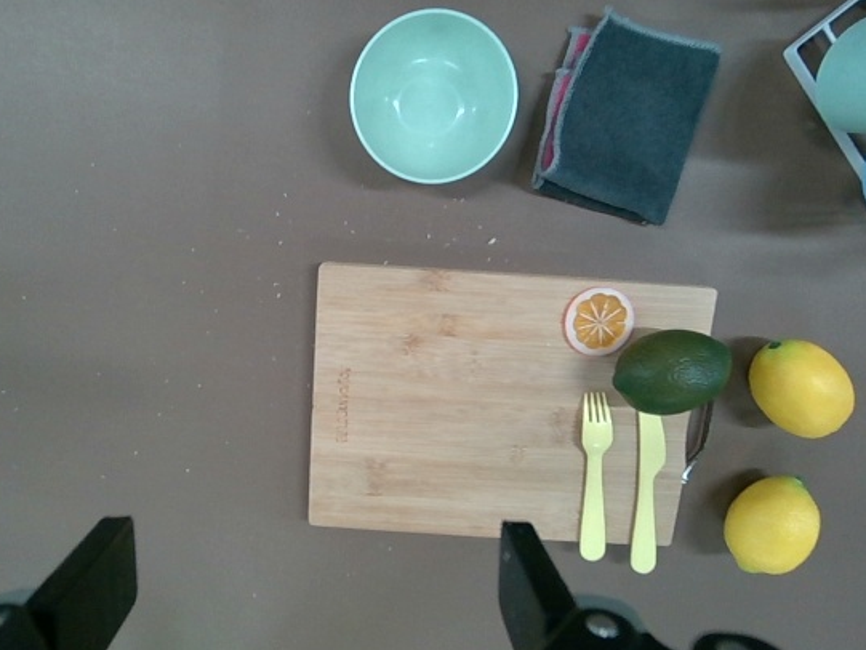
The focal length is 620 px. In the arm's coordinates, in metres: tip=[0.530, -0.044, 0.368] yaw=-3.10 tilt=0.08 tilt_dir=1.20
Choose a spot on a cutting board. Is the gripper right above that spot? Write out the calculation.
Cutting board: pixel (450, 383)
Where the gripper would land: (359, 303)
Error right in the picture ≈ 0.076 m
Error up in the picture ≈ -0.069 m
Picture right, in the arm's axes = (cos(yaw), sin(yaw)) = (cos(-3.10), sin(-3.10)) = (-0.999, -0.042)
Picture up, in the arm's axes = (-sin(yaw), cos(yaw)) = (0.042, -0.999)
Move = error right × picture right + error up × picture up = 0.076 × (-0.999, -0.042) + (-0.069) × (0.042, -0.999) = (-0.079, 0.066) m
Target = tip + move = (0.530, -0.044) + (-0.079, 0.066) = (0.451, 0.022) m
Length of the move = √((-0.079)² + 0.066²) = 0.103 m
Lined up (within 0.02 m)? 0.103 ≥ 0.02, so no
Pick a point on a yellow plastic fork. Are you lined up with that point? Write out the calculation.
Yellow plastic fork: pixel (596, 426)
Where the gripper would land: (359, 303)
Error right in the picture ≈ 0.197 m
Error up in the picture ≈ -0.105 m
Picture right, in the arm's axes = (cos(yaw), sin(yaw)) = (cos(-3.10), sin(-3.10)) = (-0.999, -0.042)
Picture up, in the arm's axes = (-sin(yaw), cos(yaw)) = (0.042, -0.999)
Move = error right × picture right + error up × picture up = 0.197 × (-0.999, -0.042) + (-0.105) × (0.042, -0.999) = (-0.201, 0.097) m
Target = tip + move = (0.530, -0.044) + (-0.201, 0.097) = (0.329, 0.053) m
Length of the move = √((-0.201)² + 0.097²) = 0.223 m
Lined up (within 0.02 m)? 0.223 ≥ 0.02, so no
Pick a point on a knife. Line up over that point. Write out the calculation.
Knife: pixel (650, 426)
Where the gripper would land: (359, 303)
Error right in the picture ≈ 0.246 m
Error up in the picture ≈ -0.108 m
Picture right, in the arm's axes = (cos(yaw), sin(yaw)) = (cos(-3.10), sin(-3.10)) = (-0.999, -0.042)
Picture up, in the arm's axes = (-sin(yaw), cos(yaw)) = (0.042, -0.999)
Move = error right × picture right + error up × picture up = 0.246 × (-0.999, -0.042) + (-0.108) × (0.042, -0.999) = (-0.250, 0.098) m
Target = tip + move = (0.530, -0.044) + (-0.250, 0.098) = (0.280, 0.054) m
Length of the move = √((-0.250)² + 0.098²) = 0.269 m
Lined up already (within 0.02 m)? 0.269 ≥ 0.02, so no
